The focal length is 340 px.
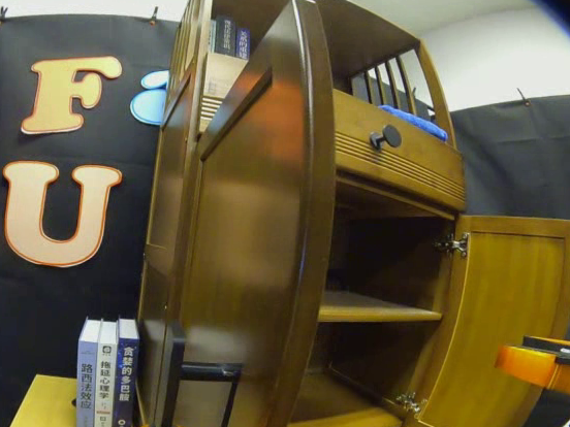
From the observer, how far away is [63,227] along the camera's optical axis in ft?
2.310

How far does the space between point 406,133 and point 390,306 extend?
1.237ft

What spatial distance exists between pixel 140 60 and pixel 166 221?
2.427ft

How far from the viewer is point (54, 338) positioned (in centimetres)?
67.8

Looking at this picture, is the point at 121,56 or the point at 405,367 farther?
the point at 121,56

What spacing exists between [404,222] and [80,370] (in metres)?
0.793

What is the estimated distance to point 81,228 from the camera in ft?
2.378

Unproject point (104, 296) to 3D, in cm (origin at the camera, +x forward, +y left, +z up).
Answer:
(74.7, 46.8, -24.6)

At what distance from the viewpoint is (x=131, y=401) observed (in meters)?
0.456

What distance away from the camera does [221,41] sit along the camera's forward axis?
615mm

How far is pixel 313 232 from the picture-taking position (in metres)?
0.120

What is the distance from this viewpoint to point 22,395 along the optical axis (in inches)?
23.84

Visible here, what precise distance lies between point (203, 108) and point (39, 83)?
2.364 ft

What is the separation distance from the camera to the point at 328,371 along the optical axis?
0.882 meters

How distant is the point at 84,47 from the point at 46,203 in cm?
59.0

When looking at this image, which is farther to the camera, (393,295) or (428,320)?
(393,295)

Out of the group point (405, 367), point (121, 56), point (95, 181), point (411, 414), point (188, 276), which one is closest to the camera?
point (188, 276)

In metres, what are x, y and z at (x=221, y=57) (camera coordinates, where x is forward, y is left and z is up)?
(0.413, 0.066, 0.250)

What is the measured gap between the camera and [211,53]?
1.334ft

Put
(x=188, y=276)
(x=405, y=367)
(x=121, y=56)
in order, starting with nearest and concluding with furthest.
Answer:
(x=188, y=276) → (x=405, y=367) → (x=121, y=56)

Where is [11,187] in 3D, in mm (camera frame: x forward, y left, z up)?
(646, 692, 113)

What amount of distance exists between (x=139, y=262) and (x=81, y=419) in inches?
18.92
